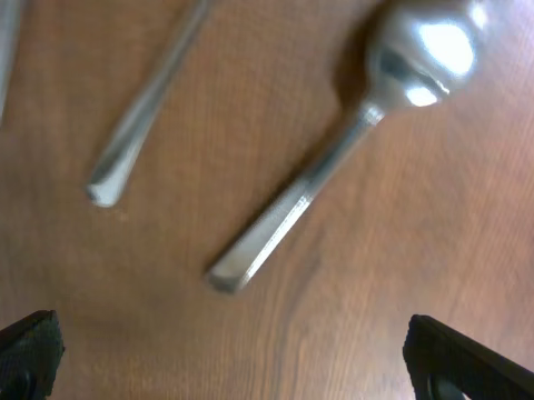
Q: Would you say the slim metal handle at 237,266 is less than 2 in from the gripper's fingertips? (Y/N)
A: N
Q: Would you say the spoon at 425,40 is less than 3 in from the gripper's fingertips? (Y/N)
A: N
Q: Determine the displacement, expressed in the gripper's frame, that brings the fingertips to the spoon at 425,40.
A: right: 3.1 in, then up: 2.7 in, then forward: 3.6 in
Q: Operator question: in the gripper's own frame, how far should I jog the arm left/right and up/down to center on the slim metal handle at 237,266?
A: right: 0.1 in, then down: 1.7 in
